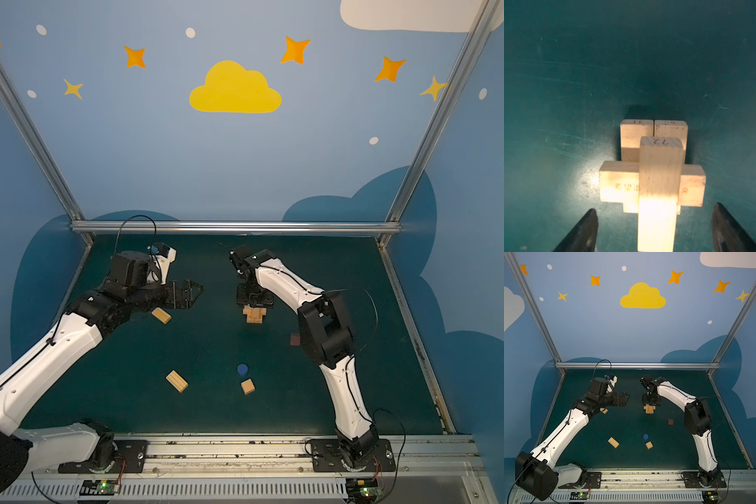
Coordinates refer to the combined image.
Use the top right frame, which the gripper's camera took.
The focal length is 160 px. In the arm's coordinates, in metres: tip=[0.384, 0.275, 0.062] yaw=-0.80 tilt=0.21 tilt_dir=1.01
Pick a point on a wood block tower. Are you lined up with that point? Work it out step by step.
Wood block tower: pixel (656, 192)
Spot straight below the gripper: (645, 211)
Gap right in the image ≈ 0.007 m
Gap up in the image ≈ 0.013 m
Image right, in the arm's axes = (cos(yaw), sin(yaw)) = (cos(-0.80), sin(-0.80)) = (0.697, -0.717)
Image up, in the arm's axes = (-sin(yaw), cos(yaw)) = (0.717, 0.697)
Move = gap right × image right + gap up × image up = 0.007 × (0.697, -0.717) + 0.013 × (0.717, 0.697) = (0.014, 0.004) m
New position = tip + move = (0.384, 0.275) + (0.014, 0.004) = (0.398, 0.279) m
Distance to move = √(0.014² + 0.004²) = 0.015 m
Lined up (within 0.02 m)? 0.015 < 0.02, so yes
